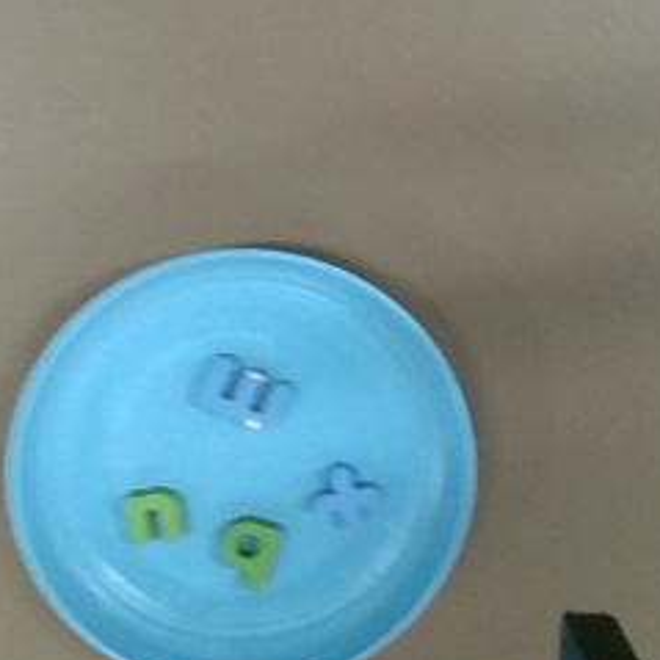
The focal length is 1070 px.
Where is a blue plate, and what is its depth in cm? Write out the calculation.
Pixel: (241, 470)
Edges: (6, 470), (473, 470)
Size in the image = 473 - 6 = 467 px
True size: about 20.0 cm
Depth = focal length * true size / size in the image = 1070 * 20.0 / 467 = 45.8 cm
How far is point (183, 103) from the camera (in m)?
0.46
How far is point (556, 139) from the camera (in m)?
0.48
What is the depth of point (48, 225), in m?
0.46
